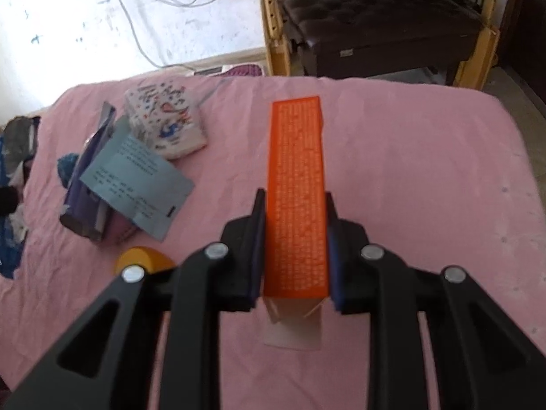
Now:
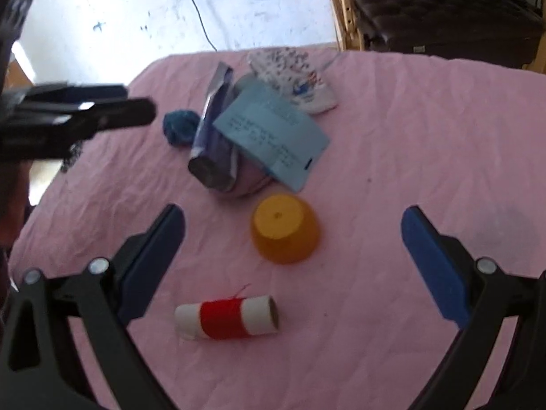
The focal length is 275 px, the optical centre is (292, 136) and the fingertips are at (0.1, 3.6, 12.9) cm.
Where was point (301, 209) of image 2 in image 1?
[150, 264]
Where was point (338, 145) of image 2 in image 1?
[203, 190]
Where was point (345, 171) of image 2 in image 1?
[205, 221]
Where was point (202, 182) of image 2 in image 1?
[78, 233]
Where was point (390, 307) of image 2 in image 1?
[242, 361]
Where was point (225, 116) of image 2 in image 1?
[91, 169]
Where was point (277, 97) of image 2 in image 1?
[139, 146]
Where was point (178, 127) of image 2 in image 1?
[67, 171]
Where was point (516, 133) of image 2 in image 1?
[411, 169]
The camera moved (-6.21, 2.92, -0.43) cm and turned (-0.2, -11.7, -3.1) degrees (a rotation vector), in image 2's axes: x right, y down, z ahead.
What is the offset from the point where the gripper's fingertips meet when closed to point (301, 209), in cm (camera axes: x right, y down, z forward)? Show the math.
In image 1: (150, 264)
Lens distortion: too large to triangulate
Depth ≈ 14.8 cm
Right of the camera = (x - centre x) × depth / focal length = (301 - 292) × 14.8 / 275 = 0.5 cm
Down from the camera = (y - centre y) × depth / focal length = (209 - 136) × 14.8 / 275 = 3.9 cm
Offset = (right, down, depth) - fingertips = (0.5, 3.9, 14.8) - (0.1, 3.6, 12.9) = (0.4, 0.3, 1.9) cm
Is that point where the fingertips would close? no
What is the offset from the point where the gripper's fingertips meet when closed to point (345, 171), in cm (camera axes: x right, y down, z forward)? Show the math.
In image 1: (205, 221)
Lens distortion: too large to triangulate
Depth ≈ 18.4 cm
Right of the camera = (x - centre x) × depth / focal length = (345 - 292) × 18.4 / 275 = 3.5 cm
Down from the camera = (y - centre y) × depth / focal length = (171 - 136) × 18.4 / 275 = 2.3 cm
Offset = (right, down, depth) - fingertips = (3.5, 2.3, 18.4) - (0.1, 3.6, 12.9) = (3.4, -1.3, 5.5) cm
Is that point where the fingertips would close? no
